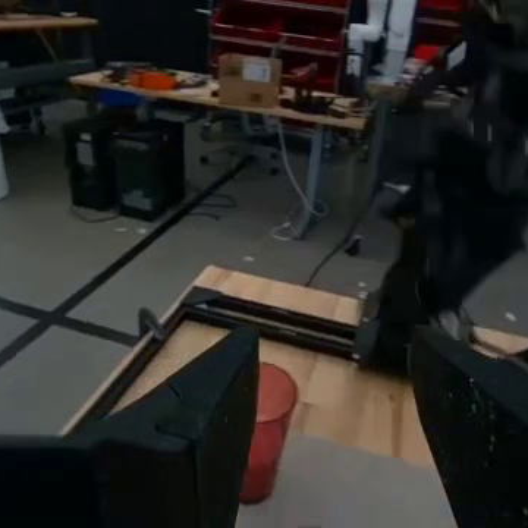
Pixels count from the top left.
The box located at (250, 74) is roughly 0.4 meters across.
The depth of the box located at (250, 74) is 2.7 meters.
